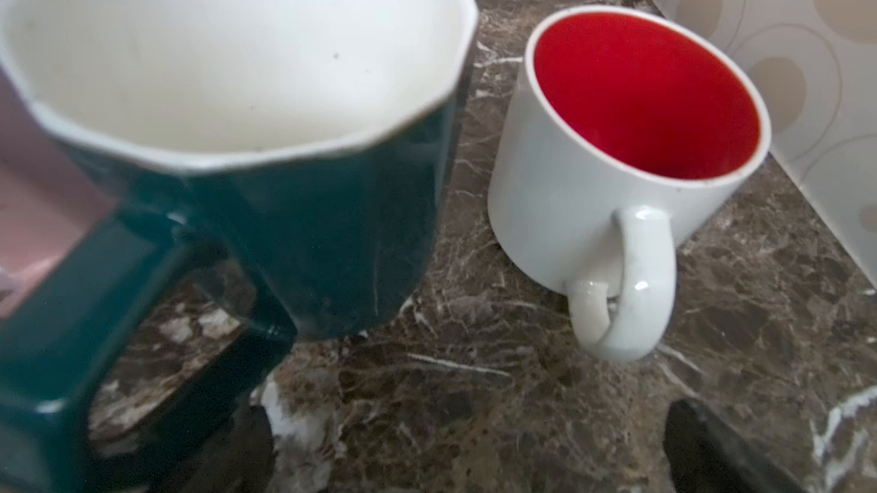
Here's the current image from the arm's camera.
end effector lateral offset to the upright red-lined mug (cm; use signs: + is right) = 4.2
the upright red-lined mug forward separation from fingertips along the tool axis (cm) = 4.2
